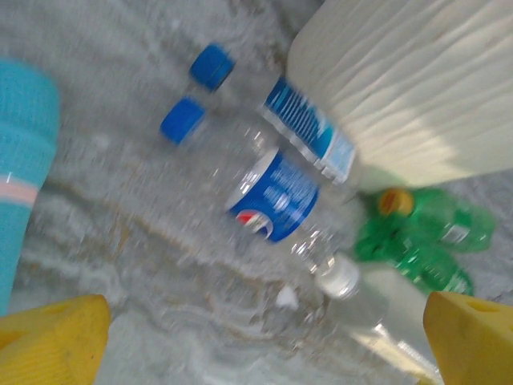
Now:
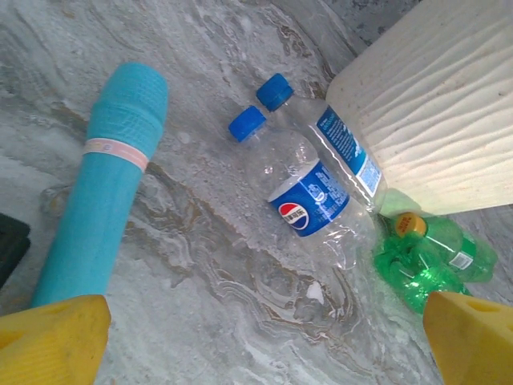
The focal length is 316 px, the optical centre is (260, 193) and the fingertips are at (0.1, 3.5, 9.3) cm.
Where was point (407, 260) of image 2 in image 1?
[392, 245]
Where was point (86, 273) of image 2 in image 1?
out of view
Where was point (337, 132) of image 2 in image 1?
[293, 111]
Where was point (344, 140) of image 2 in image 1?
[302, 120]
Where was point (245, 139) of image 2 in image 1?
[183, 139]
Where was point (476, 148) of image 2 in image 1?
[464, 114]
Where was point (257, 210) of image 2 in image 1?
[207, 215]
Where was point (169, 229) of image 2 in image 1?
[91, 261]
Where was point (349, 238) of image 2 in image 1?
[322, 236]
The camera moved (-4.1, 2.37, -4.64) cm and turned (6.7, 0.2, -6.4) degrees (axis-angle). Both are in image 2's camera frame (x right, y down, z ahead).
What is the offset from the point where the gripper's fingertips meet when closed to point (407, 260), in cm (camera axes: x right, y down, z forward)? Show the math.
Same point in image 1: (392, 245)
Lens distortion: small
Corrected for the turn = (392, 245) rotated by (-6.7, -0.2, 6.4) degrees = (386, 299)
Disparity in y = 299 − 260 = 39 px
Pixels from centre = 299 − 193 = 106 px
Depth = (focal length × move down − pixels from centre × move ahead) ÷ disparity = (316 × 2.37 − 106 × (-4.64)) ÷ 39 = (748.92 − (-491.84)) ÷ 39 = 1240.76 ÷ 39 = 31.8 cm
Right of the camera ≈ 15.0 cm
Down from the camera ≈ 6.8 cm
From the fingertips = (right, down, depth) − fingertips = (15.0, 6.8, 31.8) − (0.1, 3.5, 9.3) = (14.9, 3.3, 22.5) cm
Would the fingertips close on that exact spot? no
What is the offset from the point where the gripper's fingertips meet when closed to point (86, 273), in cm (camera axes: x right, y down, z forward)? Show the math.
Same point in image 1: out of view, so can't triangulate
Depth ≈ 16.1 cm
Right of the camera ≈ -9.0 cm
Down from the camera ≈ 4.2 cm
From the fingertips = (right, down, depth) − fingertips = (-9.0, 4.2, 16.1) − (0.1, 3.5, 9.3) = (-9.1, 0.7, 6.8) cm
Would the fingertips close on that exact spot? no
